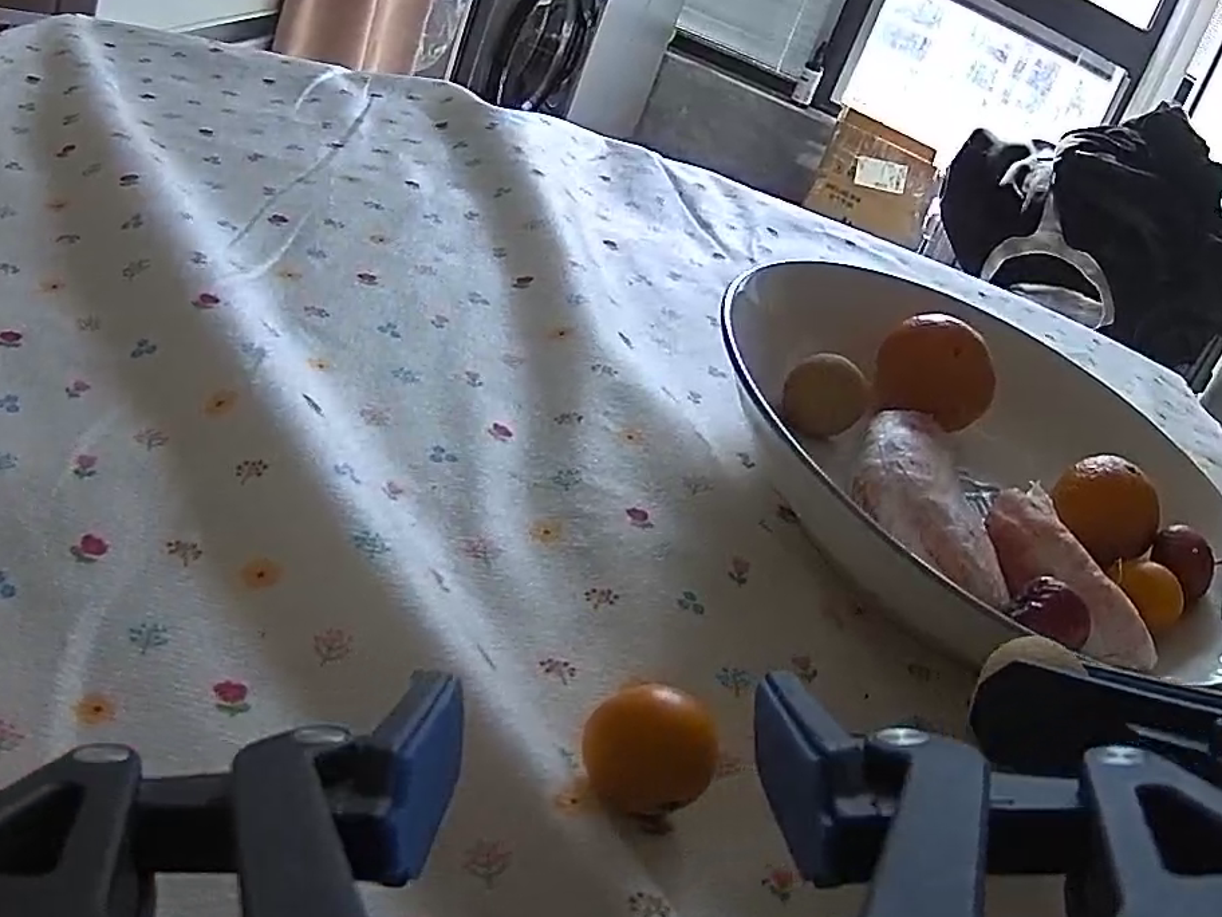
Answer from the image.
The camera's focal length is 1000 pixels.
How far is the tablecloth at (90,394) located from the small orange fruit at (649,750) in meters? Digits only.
0.156
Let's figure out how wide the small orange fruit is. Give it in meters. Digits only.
0.027
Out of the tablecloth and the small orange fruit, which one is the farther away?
tablecloth
